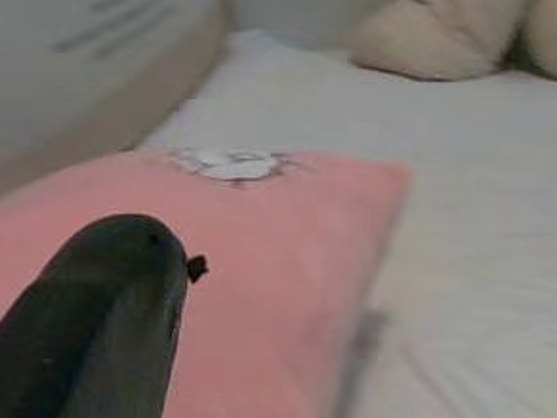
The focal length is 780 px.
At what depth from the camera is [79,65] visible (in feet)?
2.43

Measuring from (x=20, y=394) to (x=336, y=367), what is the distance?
0.30 m

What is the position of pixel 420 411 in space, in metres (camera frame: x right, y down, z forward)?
(0.084, 0.121, 0.460)

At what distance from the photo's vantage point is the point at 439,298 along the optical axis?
0.58 metres

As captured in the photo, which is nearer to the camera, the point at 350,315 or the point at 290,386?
the point at 290,386

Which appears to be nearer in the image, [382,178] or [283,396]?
[283,396]

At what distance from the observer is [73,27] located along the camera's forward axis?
744 millimetres

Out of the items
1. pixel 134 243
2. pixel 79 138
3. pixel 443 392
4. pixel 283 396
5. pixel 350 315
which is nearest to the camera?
pixel 134 243

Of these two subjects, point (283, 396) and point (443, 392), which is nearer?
point (283, 396)

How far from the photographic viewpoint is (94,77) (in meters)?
0.77

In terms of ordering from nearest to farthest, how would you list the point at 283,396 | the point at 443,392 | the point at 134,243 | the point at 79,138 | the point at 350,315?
1. the point at 134,243
2. the point at 283,396
3. the point at 350,315
4. the point at 443,392
5. the point at 79,138

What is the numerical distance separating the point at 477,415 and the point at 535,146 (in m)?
0.53

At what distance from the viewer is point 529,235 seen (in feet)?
2.25

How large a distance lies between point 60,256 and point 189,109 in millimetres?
920

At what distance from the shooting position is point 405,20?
3.985 ft

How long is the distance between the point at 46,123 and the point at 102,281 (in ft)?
2.03

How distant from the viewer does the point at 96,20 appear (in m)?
0.79

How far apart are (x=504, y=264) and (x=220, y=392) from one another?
40.3 cm

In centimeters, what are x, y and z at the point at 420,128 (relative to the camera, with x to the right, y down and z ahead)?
(17.5, -9.8, 95.2)

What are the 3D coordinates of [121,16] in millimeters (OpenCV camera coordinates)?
(-165, -204, 851)

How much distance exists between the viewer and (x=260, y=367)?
0.31m

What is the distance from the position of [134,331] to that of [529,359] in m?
0.47

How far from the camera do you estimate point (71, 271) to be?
85 millimetres
